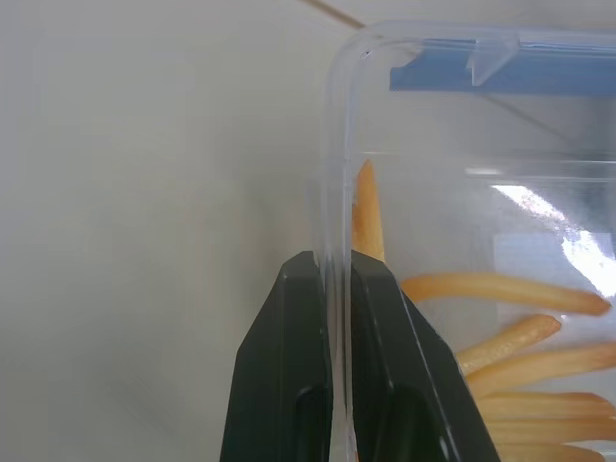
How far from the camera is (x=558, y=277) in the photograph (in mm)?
142

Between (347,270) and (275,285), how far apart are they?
0.027m

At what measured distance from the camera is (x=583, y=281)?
143 millimetres

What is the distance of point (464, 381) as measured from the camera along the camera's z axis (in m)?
0.062

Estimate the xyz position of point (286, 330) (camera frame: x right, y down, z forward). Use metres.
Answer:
(-0.004, 0.017, 0.065)

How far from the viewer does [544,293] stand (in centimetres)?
14.0

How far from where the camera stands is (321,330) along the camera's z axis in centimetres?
6.4

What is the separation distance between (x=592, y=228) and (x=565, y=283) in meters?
0.024

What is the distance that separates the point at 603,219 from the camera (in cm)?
14.8

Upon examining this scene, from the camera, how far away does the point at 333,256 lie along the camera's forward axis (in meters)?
0.118

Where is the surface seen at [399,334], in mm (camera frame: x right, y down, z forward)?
(15, 17, 65)

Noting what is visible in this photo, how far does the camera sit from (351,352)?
0.074 metres

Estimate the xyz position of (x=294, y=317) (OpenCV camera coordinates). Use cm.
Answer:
(-0.2, 1.5, 6.7)

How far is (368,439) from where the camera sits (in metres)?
0.065
